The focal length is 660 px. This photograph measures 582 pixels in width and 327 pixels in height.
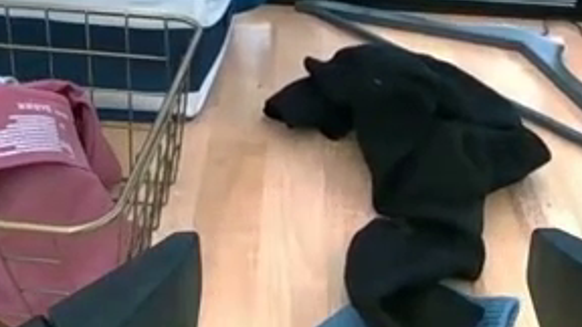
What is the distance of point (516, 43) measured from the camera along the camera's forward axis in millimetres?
697

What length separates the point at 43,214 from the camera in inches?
14.77

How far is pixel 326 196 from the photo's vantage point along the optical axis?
48.9 centimetres

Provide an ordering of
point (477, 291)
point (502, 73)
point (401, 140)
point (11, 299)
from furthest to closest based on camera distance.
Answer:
point (502, 73) > point (401, 140) > point (477, 291) > point (11, 299)

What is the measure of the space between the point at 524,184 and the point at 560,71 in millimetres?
194

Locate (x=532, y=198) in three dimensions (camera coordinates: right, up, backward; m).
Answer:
(0.184, -0.027, -0.497)

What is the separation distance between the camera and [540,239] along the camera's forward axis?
0.104m

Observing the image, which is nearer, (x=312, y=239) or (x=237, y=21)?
(x=312, y=239)

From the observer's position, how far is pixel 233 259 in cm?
43.5

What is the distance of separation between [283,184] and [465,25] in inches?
14.56

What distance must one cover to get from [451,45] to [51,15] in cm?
41.8

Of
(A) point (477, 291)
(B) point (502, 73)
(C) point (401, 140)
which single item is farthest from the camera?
(B) point (502, 73)

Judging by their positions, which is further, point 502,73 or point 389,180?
point 502,73

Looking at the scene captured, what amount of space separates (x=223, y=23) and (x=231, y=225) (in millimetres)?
178

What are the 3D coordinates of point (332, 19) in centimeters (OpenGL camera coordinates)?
(4.7, 16.4, -73.4)

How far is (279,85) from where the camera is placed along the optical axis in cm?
62.0

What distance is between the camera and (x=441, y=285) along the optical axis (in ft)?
1.252

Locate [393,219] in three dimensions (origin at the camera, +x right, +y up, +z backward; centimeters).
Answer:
(7.0, -3.7, -44.8)

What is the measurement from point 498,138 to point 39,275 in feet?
1.048

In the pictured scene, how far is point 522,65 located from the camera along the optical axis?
26.39 inches

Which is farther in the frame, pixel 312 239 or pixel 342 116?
pixel 342 116

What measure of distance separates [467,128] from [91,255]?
10.70 inches

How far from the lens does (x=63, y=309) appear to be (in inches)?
3.04
